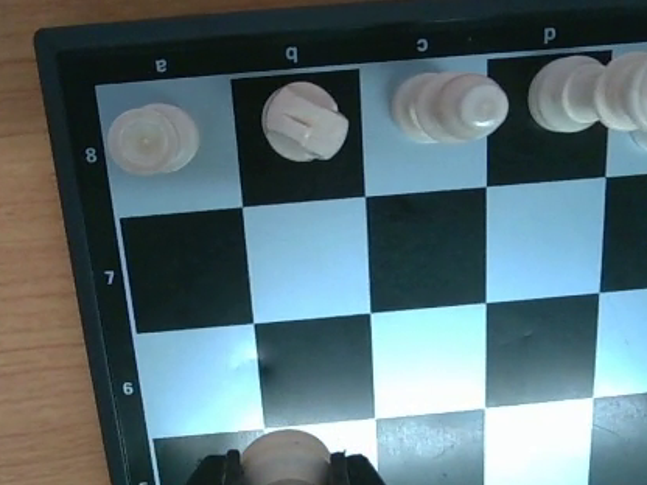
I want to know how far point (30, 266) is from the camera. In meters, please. 0.168 m
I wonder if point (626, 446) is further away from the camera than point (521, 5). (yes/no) Yes
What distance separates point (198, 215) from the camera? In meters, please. 0.154 m
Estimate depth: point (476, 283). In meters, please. 0.166 m
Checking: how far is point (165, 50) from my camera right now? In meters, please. 0.145 m
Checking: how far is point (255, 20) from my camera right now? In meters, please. 0.147 m
